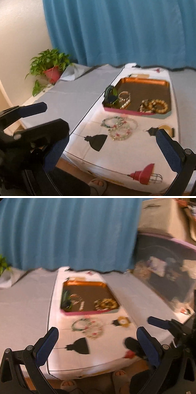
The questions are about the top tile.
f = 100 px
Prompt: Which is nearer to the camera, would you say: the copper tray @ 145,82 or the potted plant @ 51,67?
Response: copper tray

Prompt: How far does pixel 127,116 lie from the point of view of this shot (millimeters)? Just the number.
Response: 319

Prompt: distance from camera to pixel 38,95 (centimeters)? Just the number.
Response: 74.4

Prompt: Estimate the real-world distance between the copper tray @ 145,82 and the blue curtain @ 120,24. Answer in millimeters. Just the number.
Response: 448

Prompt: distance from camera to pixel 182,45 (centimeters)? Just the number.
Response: 37.9

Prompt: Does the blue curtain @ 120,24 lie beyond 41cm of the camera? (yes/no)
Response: Yes.

